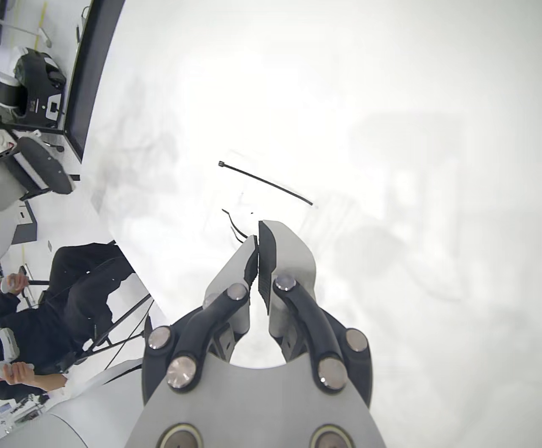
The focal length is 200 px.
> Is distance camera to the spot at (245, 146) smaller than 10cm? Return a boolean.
false
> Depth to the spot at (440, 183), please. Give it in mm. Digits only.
145
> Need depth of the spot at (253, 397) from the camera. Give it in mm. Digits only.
55
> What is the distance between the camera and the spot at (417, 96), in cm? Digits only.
14.4
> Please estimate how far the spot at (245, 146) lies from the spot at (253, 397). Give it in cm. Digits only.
21.1
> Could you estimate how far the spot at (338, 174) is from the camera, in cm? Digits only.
17.9
